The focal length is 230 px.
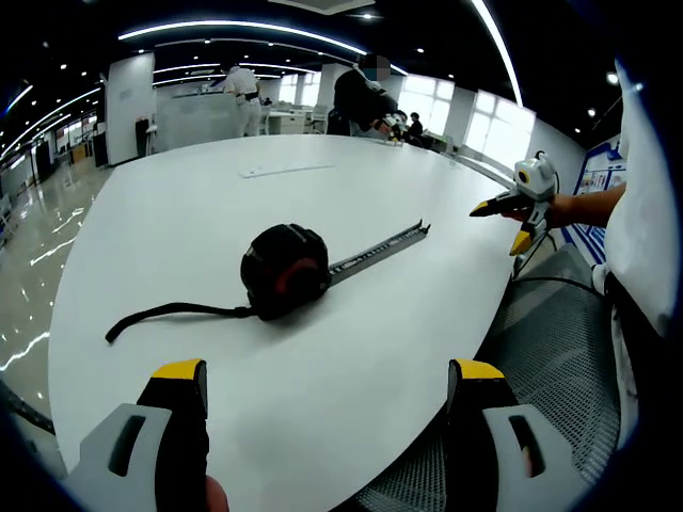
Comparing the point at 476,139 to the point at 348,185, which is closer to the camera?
the point at 348,185

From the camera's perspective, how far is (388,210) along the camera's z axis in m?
0.472

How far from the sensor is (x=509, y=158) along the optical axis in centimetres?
368.2

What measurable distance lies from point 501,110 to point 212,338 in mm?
6167

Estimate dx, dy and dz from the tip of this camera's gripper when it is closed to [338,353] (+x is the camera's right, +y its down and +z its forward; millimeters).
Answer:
(-2, 31, 85)

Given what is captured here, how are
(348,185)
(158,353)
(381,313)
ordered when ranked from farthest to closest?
(348,185)
(381,313)
(158,353)

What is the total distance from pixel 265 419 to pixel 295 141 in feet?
3.502

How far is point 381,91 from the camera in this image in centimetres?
133.3

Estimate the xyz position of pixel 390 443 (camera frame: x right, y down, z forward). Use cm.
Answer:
(4.4, 15.1, 13.6)

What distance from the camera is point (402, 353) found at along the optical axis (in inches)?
8.26

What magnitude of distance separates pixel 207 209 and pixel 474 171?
1.899 m

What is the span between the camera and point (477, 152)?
397.4cm

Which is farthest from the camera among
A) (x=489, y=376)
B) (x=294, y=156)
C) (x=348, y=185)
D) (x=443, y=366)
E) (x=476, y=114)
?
(x=476, y=114)

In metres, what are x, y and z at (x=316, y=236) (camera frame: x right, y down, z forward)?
(-0.019, -0.022, 0.209)

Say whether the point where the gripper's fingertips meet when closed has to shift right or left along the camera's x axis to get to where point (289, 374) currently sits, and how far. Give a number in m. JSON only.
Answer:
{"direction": "left", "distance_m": 0.045}

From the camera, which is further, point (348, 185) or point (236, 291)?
point (348, 185)

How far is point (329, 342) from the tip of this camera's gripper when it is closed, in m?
0.096

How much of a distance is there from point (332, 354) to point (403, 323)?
0.092 m

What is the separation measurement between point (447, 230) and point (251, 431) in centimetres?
49.0

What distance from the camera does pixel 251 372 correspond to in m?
0.169

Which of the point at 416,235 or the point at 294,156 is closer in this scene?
the point at 416,235

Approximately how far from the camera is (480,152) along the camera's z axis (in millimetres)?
4156

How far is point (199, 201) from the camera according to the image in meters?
0.385

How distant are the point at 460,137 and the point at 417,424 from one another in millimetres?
6003

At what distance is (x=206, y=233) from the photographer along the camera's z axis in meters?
0.309

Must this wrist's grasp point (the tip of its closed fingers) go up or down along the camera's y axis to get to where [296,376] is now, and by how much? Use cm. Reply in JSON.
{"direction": "down", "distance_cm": 4.3}

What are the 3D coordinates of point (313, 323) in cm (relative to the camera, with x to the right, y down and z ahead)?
(-2.4, 6.5, 22.3)
